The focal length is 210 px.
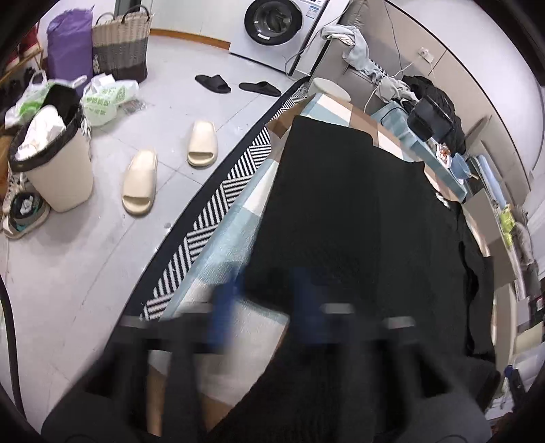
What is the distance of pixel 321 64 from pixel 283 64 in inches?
17.78

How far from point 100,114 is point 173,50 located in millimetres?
1442

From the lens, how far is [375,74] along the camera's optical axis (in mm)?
1370

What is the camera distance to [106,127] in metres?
0.85

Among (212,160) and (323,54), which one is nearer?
(212,160)

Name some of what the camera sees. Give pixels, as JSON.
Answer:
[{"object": "sweater", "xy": [358, 211]}, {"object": "cream bin", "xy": [55, 164]}, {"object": "striped mat", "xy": [218, 204]}]

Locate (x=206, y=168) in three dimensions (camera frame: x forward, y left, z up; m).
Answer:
(0.918, 0.266, 0.220)

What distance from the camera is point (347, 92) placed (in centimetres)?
155.7

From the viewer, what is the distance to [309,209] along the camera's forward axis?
0.580 feet

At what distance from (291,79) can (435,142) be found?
4.848 ft

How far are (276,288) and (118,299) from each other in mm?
667

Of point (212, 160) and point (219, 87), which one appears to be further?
point (219, 87)

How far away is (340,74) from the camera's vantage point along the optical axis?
4.830 ft

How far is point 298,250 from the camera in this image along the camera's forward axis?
0.509 ft

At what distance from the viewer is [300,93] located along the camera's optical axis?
1.64 metres

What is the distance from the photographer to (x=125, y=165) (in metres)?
0.79

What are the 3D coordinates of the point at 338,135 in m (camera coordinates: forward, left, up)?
(0.258, -0.098, 0.110)

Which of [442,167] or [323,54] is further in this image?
[323,54]
